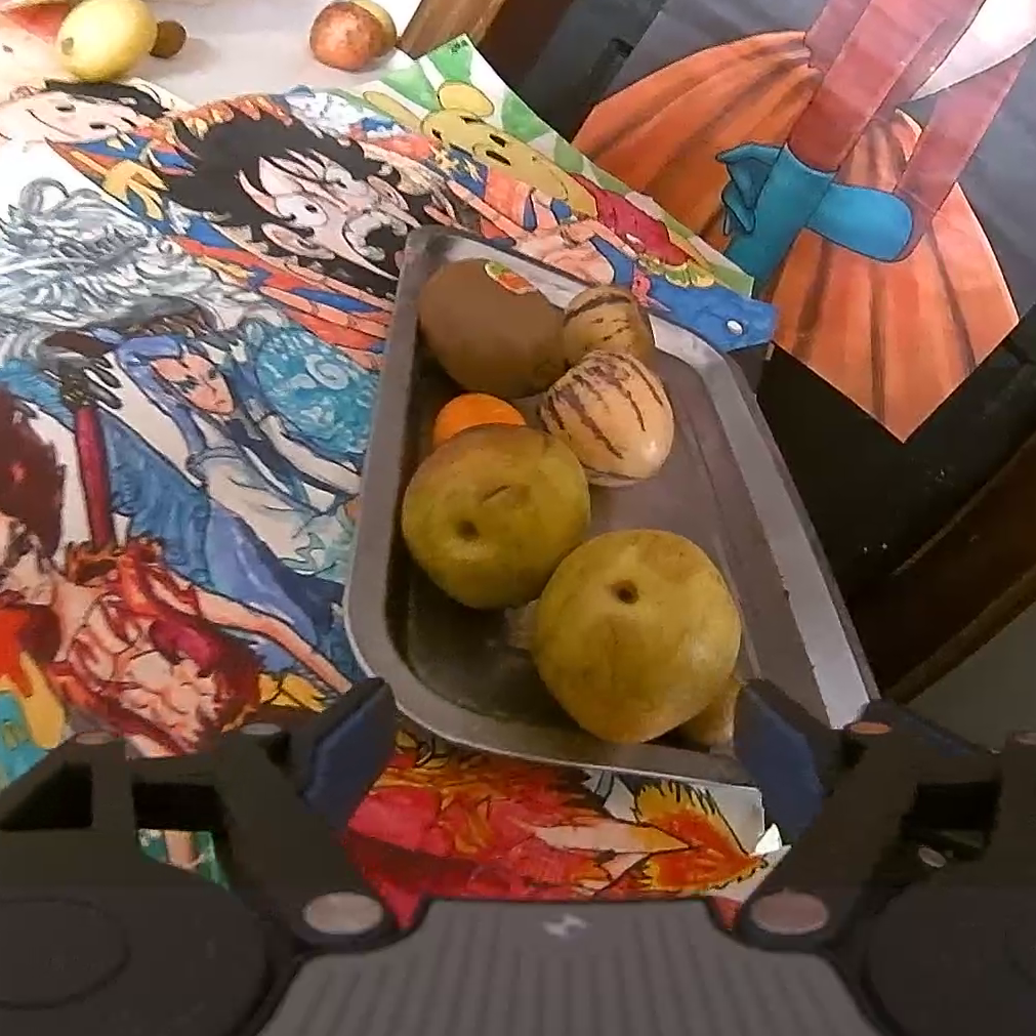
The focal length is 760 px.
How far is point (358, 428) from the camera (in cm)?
25.1
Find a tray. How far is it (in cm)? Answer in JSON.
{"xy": [448, 659], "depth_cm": 19.8}
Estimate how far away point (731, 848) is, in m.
0.20
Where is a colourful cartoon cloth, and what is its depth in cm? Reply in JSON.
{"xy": [60, 363], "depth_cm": 18.3}
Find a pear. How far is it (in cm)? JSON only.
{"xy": [636, 640], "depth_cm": 16.9}
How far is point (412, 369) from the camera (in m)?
0.27
